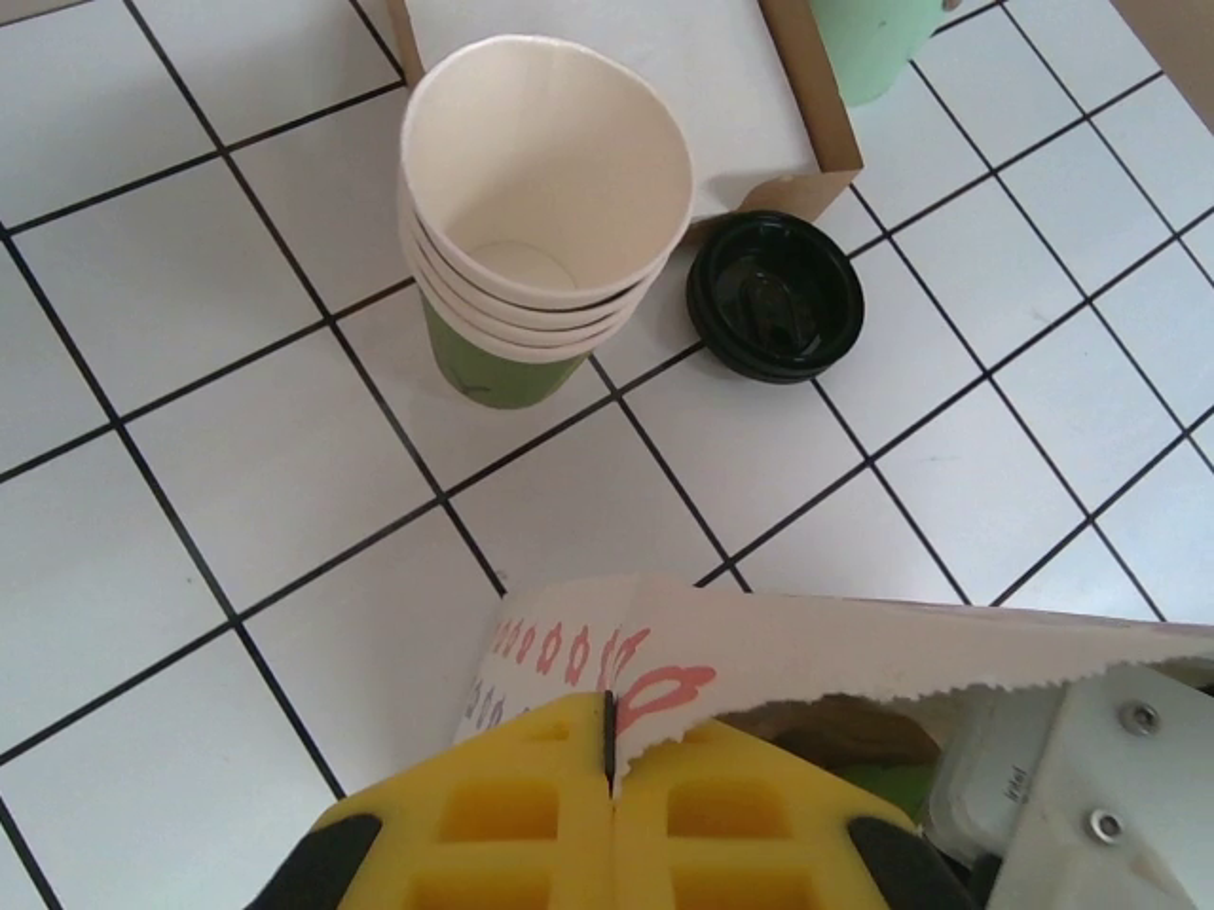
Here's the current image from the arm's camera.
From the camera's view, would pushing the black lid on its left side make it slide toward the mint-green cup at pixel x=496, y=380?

No.

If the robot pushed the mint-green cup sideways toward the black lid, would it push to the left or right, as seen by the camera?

Right.

